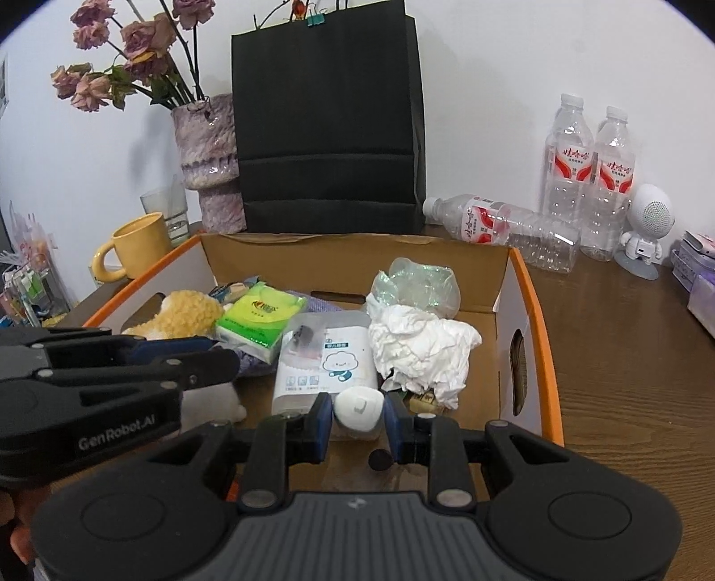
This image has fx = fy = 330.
Q: Please report the distance between the lens and the orange-edged cardboard box @ 543,340. [inches]
A: 6.4
Q: i need the depth for the surface at 418,439
[inches]
A: 3.7
Q: 17 inches — is the green tissue pack @ 262,322 closer than that to the camera? (Y/N)
A: Y.
Q: Ranking the surface at 623,254 and the white wipes pack @ 326,362 by distance from the camera, which comes out farther?
A: surface at 623,254
Q: From the camera's viewpoint, is the surface at 555,248 closer in than the surface at 195,165? (Y/N)
A: Y.
Q: Which of the surface at 213,86 and the surface at 128,404 is at the front, depth-wise?
A: surface at 128,404
Q: Taking depth into account, what's the distance between the white wipes pack @ 326,362 and the green tissue pack @ 262,322, in inches?
A: 2.8
